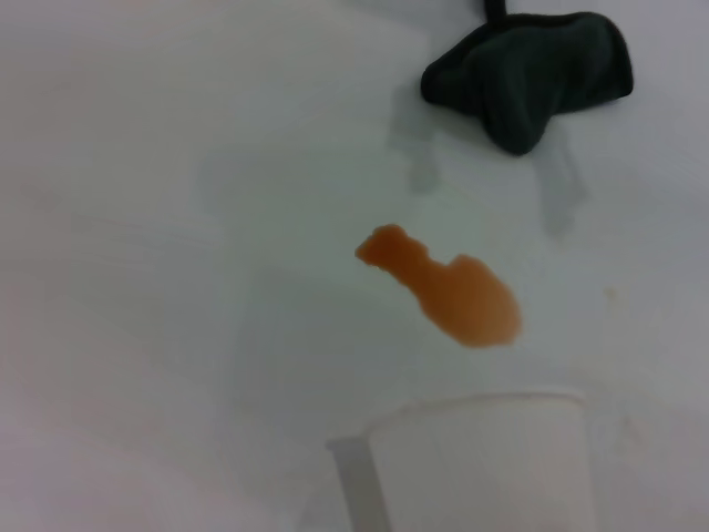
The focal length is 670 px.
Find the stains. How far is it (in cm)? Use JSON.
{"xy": [449, 290], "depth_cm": 30.5}
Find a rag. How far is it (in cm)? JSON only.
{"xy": [532, 72], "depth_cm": 35.4}
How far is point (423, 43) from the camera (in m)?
0.397
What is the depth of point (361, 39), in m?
0.391
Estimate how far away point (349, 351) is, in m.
0.281
